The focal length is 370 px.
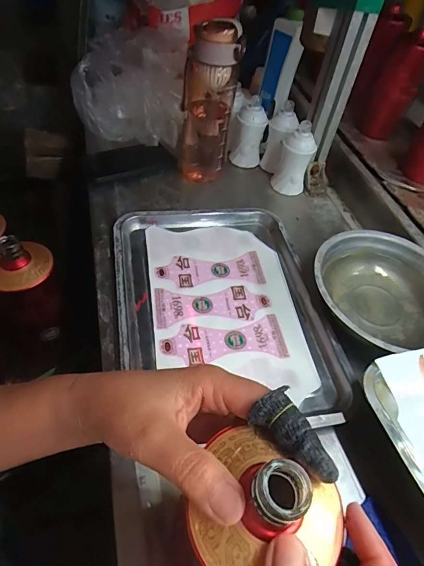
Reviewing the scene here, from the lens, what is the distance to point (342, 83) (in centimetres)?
57.2

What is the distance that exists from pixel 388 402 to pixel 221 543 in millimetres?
263

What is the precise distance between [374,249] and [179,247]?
0.285 meters

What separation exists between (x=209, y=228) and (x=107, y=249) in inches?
6.25

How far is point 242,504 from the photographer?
174 mm

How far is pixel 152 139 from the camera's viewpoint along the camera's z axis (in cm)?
66.8

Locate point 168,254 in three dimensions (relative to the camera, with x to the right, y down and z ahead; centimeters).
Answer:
(-6.3, -4.0, 52.9)

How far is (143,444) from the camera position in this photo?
19.1cm

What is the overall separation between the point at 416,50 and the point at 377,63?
0.186 metres

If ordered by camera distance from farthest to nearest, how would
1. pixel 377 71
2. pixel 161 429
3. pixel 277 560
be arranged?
pixel 377 71 > pixel 161 429 > pixel 277 560

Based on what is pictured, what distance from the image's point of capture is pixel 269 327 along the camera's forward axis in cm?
47.0

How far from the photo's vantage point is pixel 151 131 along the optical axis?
2.160 ft

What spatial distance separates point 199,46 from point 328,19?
19.6 cm

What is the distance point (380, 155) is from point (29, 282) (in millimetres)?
669

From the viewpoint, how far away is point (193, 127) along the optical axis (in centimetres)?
63.5

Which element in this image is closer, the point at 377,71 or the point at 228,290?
the point at 228,290

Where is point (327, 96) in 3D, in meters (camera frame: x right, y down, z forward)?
(0.183, -0.295, 0.588)

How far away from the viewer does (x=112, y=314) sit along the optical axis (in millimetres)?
447

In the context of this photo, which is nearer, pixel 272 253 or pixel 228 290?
pixel 228 290

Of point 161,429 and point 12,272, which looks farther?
point 12,272

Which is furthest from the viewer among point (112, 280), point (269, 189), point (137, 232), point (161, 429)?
point (269, 189)

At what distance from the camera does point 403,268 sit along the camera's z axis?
53.1 cm

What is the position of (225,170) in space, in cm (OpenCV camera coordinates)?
(2.4, -20.6, 67.8)
